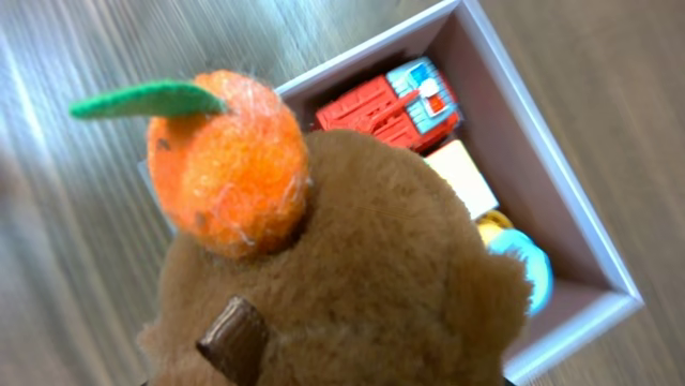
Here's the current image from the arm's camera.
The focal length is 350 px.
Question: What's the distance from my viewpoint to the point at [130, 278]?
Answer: 25.0 cm

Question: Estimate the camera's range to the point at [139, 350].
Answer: 24.8 cm

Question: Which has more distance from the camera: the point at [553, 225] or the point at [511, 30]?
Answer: the point at [511, 30]

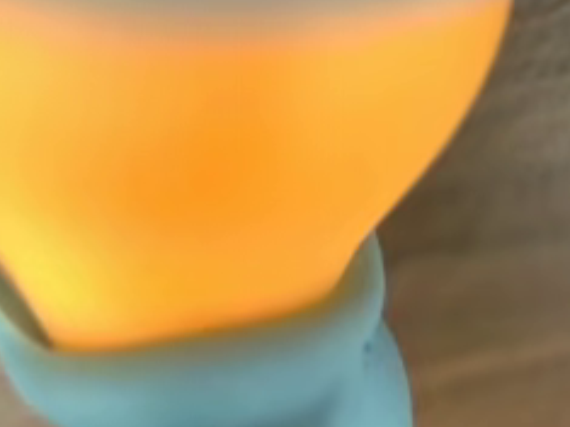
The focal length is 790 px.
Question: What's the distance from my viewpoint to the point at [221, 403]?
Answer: 7.0 cm

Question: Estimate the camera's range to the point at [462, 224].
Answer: 12.1 cm

